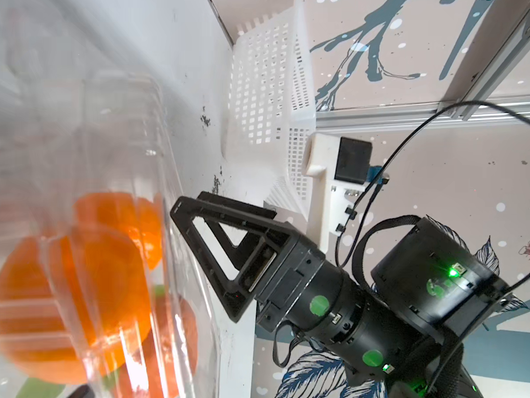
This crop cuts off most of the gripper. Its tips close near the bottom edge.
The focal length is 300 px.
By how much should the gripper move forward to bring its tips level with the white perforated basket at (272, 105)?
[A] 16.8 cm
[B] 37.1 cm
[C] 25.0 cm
B
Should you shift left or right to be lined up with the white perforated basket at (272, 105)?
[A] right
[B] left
A
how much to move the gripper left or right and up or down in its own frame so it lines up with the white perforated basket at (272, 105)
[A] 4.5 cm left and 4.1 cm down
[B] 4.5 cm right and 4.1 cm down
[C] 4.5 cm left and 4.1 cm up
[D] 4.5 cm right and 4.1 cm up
D
